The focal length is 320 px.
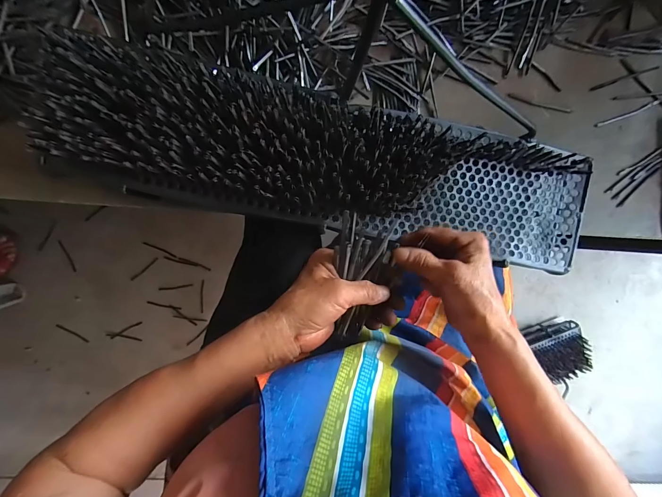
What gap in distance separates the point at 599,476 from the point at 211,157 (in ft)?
1.416

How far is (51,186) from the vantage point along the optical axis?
38.2cm

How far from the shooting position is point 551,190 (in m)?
0.388

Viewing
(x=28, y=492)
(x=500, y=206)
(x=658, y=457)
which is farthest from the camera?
(x=658, y=457)

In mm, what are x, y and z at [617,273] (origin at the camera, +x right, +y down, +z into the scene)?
(1007, 89, 1108)

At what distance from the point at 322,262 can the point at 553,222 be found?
11.84 inches

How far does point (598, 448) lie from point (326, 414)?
0.228 meters

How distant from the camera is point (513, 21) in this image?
43.5cm

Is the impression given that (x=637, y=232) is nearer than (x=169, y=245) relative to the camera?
Yes

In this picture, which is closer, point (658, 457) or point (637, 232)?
point (637, 232)

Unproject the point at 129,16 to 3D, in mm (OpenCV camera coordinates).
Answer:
(-244, -280, 381)

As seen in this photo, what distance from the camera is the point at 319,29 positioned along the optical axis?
1.351 feet

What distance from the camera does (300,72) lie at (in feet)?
1.310

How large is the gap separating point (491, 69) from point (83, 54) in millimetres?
489

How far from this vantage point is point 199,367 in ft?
0.874

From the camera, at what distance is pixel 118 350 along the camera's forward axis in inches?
36.99

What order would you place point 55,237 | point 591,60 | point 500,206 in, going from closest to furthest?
point 500,206 < point 591,60 < point 55,237

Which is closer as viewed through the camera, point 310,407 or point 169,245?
point 310,407

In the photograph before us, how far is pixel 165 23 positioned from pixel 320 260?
351 mm

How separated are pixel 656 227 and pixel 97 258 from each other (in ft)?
4.130

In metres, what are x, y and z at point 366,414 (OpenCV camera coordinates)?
(0.028, 0.129, 0.246)

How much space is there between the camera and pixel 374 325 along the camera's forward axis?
310mm

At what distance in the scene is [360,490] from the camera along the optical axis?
0.182 meters
